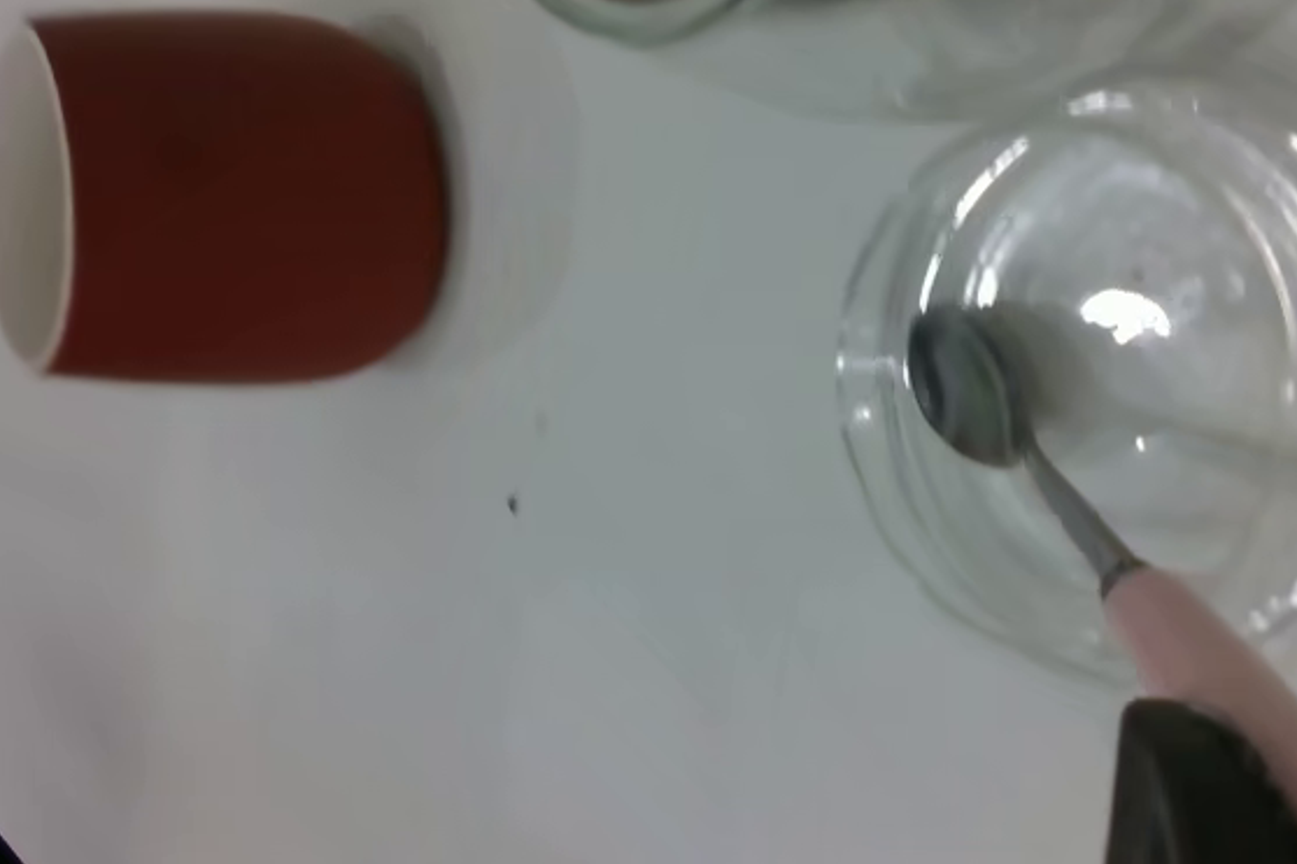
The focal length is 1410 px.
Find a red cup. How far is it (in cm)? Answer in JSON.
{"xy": [217, 187], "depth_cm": 30.8}
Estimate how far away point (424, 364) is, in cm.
37.1
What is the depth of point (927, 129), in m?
0.236
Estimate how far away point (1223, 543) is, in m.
0.202
